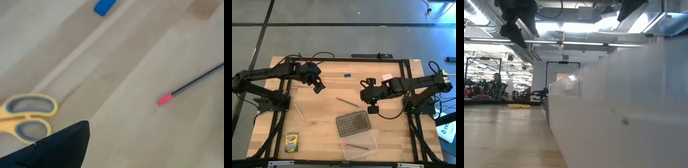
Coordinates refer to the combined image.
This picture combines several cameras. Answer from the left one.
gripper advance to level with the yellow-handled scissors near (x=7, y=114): 5.7 inches
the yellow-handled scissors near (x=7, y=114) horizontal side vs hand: left
